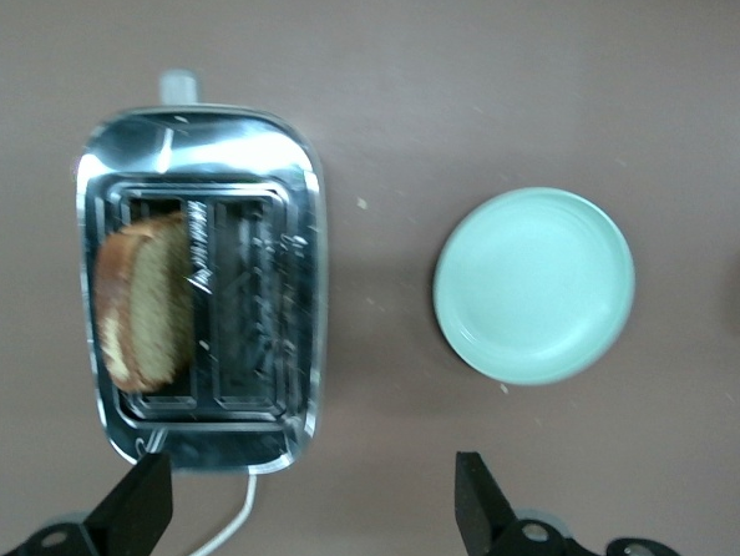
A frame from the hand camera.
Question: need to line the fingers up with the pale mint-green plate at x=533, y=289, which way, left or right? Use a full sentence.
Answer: To reach the pale mint-green plate, the hand has to go right.

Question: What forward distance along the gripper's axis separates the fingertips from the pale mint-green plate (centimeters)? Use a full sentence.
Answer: The forward offset of the pale mint-green plate from the gripper's fingertips along the gripper's pointing direction is 33.9 centimeters.

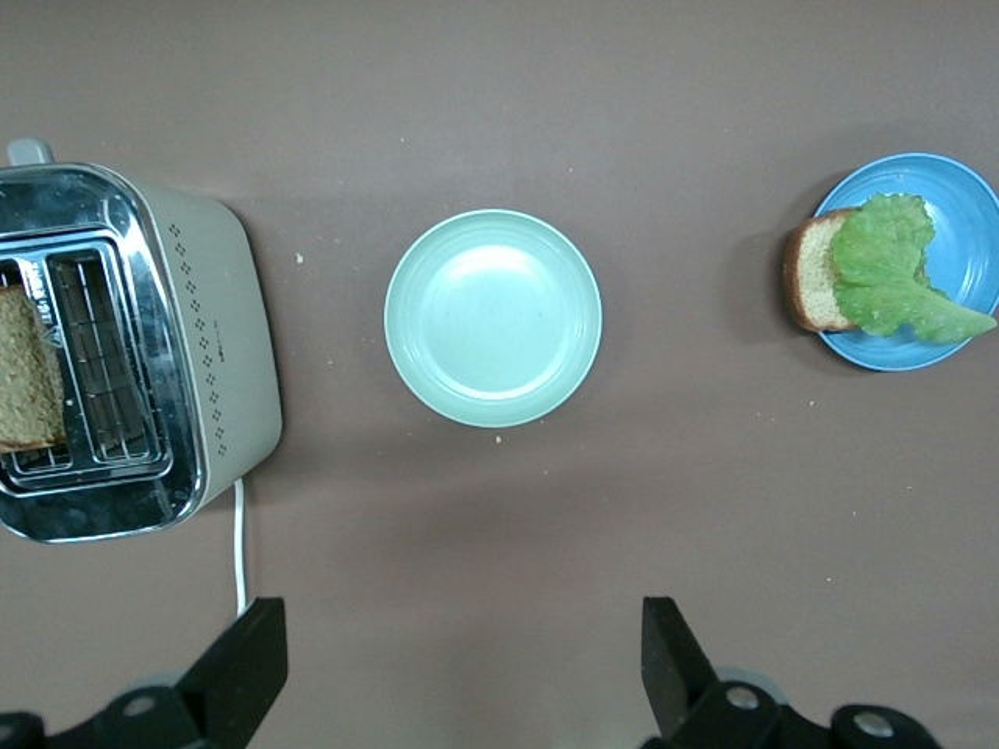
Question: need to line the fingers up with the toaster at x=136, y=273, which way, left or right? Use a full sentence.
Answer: To reach the toaster, the hand has to go left.

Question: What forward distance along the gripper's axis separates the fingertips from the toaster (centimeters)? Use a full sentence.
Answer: The forward offset of the toaster from the gripper's fingertips along the gripper's pointing direction is 23.0 centimeters.

